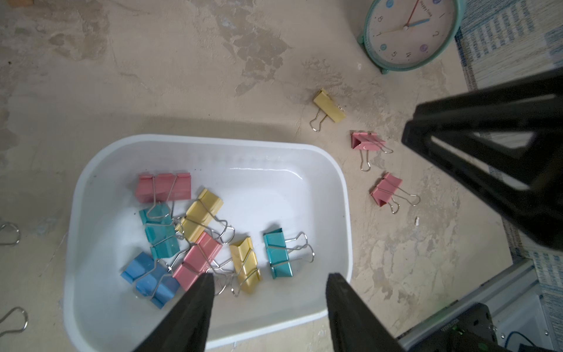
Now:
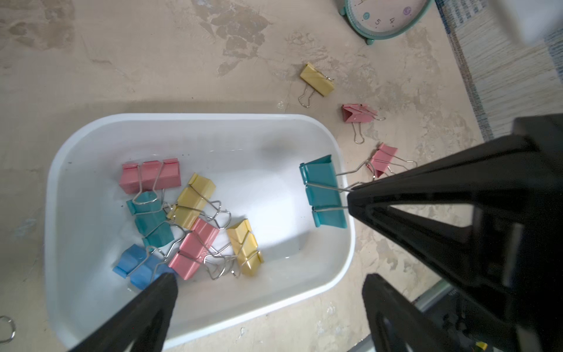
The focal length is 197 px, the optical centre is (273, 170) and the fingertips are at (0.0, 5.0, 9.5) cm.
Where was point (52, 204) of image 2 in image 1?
[77, 211]
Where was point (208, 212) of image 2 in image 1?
[214, 227]
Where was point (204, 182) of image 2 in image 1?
[214, 199]
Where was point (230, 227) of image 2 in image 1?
[234, 243]
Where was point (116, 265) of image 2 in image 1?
[124, 271]
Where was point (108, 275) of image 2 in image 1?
[116, 279]
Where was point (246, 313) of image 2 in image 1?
[242, 333]
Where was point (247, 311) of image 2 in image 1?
[244, 330]
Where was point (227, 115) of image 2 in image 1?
[242, 141]
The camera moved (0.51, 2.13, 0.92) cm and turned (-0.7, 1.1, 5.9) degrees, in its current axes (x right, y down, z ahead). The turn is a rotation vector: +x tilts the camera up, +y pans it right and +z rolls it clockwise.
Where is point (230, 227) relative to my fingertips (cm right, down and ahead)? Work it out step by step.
Same point in image 1: (234, 243)
Lens distortion: small
Without the rotation = (234, 243) rotated by (0.7, -1.1, -5.9) degrees = (238, 244)
Parallax in y = 244 − 227 = 17 px
Pixels from centre = 244 − 170 = 74 px
Depth = (focal length × move down − pixels from centre × move ahead) ÷ parallax = (197 × 2.13 − 74 × 0.92) ÷ 17 = (419.61 − 68.08) ÷ 17 = 351.53 ÷ 17 = 20.7 cm
Right of the camera ≈ -4.4 cm
Down from the camera ≈ 5.6 cm
From the fingertips = (right, down, depth) − fingertips = (-4.4, 5.6, 20.7) − (0.0, 5.0, 9.5) = (-4.4, 0.6, 11.2) cm
Would closing now pinch that exact spot? no
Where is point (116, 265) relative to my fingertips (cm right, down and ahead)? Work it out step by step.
Same point in image 1: (124, 271)
Lens distortion: small
Without the rotation = (124, 271) rotated by (0.7, -1.1, -5.9) degrees = (130, 284)
Parallax in y = 284 − 265 = 19 px
Pixels from centre = 284 − 170 = 114 px
Depth = (focal length × move down − pixels from centre × move ahead) ÷ parallax = (197 × 2.13 − 114 × 0.92) ÷ 19 = (419.61 − 104.88) ÷ 19 = 314.73 ÷ 19 = 16.6 cm
Right of the camera ≈ -13.2 cm
Down from the camera ≈ 7.5 cm
From the fingertips = (right, down, depth) − fingertips = (-13.2, 7.5, 16.6) − (0.0, 5.0, 9.5) = (-13.2, 2.5, 7.1) cm
Would closing now pinch that exact spot? no
